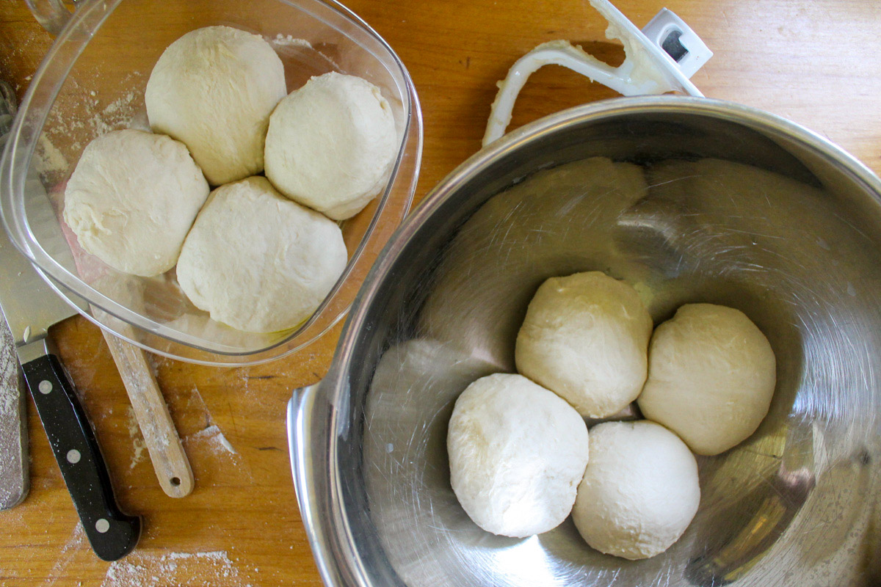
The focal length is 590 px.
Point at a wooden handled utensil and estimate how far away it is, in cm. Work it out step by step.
Position in the image: (153, 417)
Endpoints: (106, 331), (184, 497)
Size in the image = sqrt((184 - 106)^2 + (497 - 331)^2) = 183 px
True size ≈ 10.6 cm
Distance = focal length * true size / size in the image = 590 * 10.6 / 183 = 34.2 cm
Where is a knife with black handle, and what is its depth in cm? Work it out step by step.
Position in the image: (78, 454)
Endpoints: (31, 343), (120, 556)
Size in the image = sqrt((120 - 31)^2 + (556 - 343)^2) = 231 px
True size ≈ 13.4 cm
Distance = focal length * true size / size in the image = 590 * 13.4 / 231 = 34.2 cm
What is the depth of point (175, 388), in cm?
34.9
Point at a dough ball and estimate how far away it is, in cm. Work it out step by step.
Position in the image: (260, 258)
Endpoints: (180, 251), (344, 267)
Size in the image = sqrt((344 - 180)^2 + (267 - 251)^2) = 165 px
True size ≈ 8.2 cm
Distance = focal length * true size / size in the image = 590 * 8.2 / 165 = 29.3 cm
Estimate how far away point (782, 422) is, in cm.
31.5
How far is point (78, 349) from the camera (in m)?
0.350
